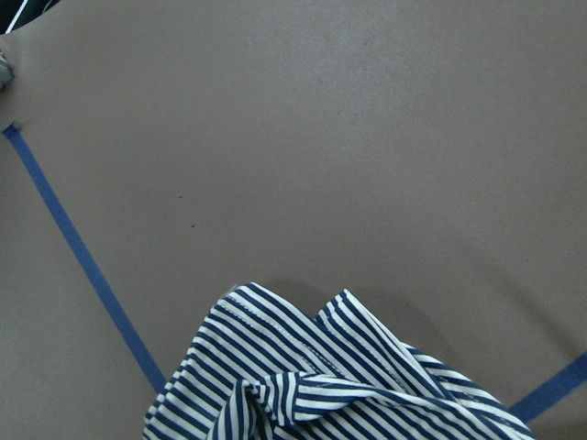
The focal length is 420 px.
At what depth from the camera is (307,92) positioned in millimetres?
258

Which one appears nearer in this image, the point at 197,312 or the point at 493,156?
the point at 493,156

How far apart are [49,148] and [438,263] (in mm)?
274

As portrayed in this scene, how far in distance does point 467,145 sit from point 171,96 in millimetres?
189

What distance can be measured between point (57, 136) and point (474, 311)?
296mm

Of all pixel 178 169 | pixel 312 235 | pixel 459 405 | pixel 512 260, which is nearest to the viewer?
pixel 459 405

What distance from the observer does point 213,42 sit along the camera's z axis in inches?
11.08

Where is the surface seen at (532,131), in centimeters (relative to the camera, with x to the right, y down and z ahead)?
(12.4, -4.5, 22.0)

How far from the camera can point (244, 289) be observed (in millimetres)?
234

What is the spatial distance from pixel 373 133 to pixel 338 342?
0.118 metres

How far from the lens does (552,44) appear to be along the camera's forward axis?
0.224 m

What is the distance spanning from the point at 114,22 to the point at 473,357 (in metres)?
0.319

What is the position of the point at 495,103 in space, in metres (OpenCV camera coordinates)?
(0.108, -0.062, 0.228)

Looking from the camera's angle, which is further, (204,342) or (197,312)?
(197,312)

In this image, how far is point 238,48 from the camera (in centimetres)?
27.6

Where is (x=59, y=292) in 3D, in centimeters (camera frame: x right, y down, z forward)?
(-15.8, 5.0, 28.4)

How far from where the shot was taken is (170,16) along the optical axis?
0.294 meters

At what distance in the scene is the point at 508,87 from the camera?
227 millimetres

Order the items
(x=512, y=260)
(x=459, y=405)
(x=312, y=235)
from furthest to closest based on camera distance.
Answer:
(x=312, y=235) > (x=512, y=260) > (x=459, y=405)

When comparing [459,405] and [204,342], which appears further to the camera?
[204,342]

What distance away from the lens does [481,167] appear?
0.225 metres

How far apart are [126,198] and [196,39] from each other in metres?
0.116

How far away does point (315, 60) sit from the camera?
10.23 inches
